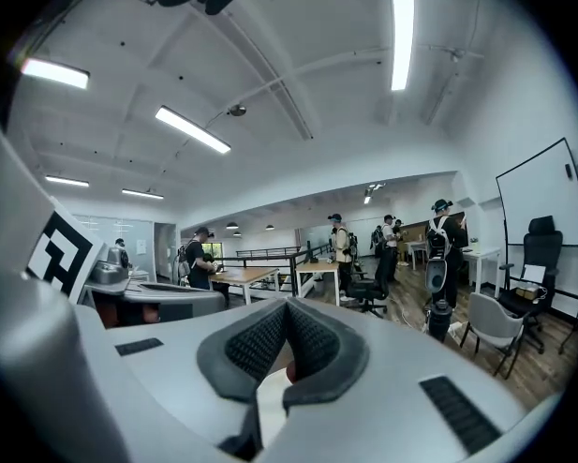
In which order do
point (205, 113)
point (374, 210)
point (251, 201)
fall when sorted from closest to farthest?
point (205, 113) → point (251, 201) → point (374, 210)

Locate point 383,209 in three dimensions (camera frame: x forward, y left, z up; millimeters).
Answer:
(4619, -3508, 799)

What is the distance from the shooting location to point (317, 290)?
3.276 metres

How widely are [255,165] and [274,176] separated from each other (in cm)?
65.1

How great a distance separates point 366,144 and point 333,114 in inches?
32.88

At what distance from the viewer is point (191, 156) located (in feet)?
9.439

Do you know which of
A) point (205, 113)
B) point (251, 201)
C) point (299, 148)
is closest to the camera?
point (205, 113)

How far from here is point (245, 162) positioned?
3260 millimetres

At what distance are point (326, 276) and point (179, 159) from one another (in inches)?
214.86

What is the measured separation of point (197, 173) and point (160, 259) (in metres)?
4.303

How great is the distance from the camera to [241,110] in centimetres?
128.5

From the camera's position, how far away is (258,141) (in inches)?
108.90

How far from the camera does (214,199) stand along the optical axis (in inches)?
146.25

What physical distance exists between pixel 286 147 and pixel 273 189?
1.005 m

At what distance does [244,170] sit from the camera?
10.736 ft

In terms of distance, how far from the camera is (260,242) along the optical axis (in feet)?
18.296

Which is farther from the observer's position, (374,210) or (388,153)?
(374,210)

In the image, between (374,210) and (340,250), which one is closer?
(340,250)

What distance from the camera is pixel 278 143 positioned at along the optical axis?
2.898 metres

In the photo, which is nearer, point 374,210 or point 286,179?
point 286,179

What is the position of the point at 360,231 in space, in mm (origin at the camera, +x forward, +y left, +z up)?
(4981, -2680, -28)

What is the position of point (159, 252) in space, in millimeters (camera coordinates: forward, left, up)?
(4907, 5688, -972)

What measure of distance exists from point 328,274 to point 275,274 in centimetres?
253.9
